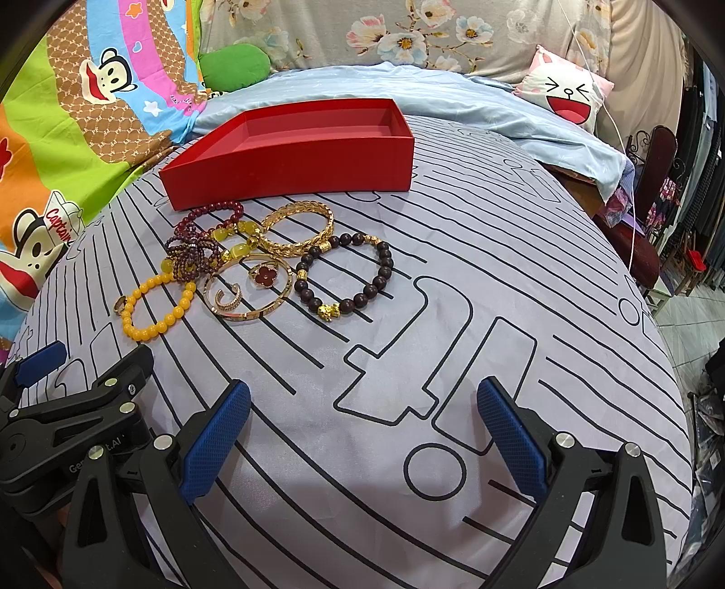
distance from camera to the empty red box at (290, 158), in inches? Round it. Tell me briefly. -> About 8 inches from the camera.
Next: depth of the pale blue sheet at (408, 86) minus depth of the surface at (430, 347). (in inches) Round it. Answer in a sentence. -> The pale blue sheet at (408, 86) is farther by 18 inches.
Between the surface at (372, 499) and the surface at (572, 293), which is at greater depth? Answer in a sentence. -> It would be the surface at (572, 293).
